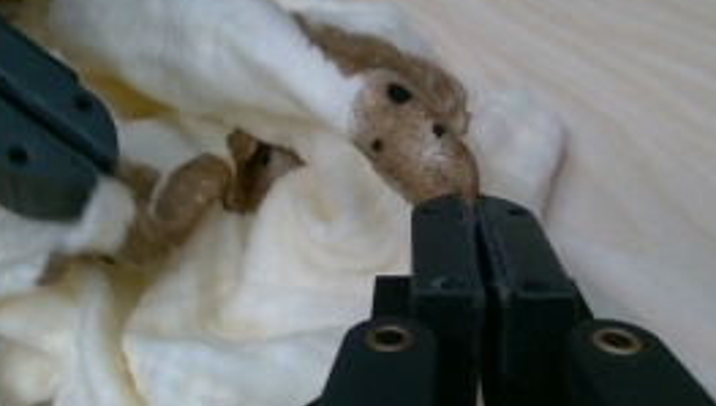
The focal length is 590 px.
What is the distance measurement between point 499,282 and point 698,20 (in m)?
0.14

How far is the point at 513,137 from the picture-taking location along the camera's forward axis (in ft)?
0.48

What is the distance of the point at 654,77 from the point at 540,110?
0.04m

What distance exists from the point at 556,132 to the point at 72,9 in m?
0.12

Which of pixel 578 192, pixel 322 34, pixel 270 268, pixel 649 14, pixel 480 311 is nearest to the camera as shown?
pixel 480 311

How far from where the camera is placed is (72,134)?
111 mm

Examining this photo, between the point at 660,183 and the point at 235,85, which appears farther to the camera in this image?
the point at 660,183

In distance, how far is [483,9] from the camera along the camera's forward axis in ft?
0.62

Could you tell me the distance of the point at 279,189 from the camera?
132mm

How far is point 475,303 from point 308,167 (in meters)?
0.06

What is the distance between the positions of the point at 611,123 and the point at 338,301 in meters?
0.10

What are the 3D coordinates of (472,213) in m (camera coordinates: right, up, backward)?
(0.018, -0.002, -0.091)

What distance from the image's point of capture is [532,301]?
2.69 inches

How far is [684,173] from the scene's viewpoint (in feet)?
0.47

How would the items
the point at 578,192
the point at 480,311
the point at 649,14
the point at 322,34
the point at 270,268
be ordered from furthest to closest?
the point at 649,14 > the point at 578,192 > the point at 270,268 > the point at 322,34 > the point at 480,311

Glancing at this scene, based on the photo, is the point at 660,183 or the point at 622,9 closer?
the point at 660,183

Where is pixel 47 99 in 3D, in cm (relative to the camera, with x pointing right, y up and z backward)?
(-5.6, 1.9, -11.1)

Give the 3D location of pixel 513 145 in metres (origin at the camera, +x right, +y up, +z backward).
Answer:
(0.039, 0.014, -0.146)

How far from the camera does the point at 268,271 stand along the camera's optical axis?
0.410 ft

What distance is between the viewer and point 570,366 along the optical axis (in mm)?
65

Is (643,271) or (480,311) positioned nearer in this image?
(480,311)

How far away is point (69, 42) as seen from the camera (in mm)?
143

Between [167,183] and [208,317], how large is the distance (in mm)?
31
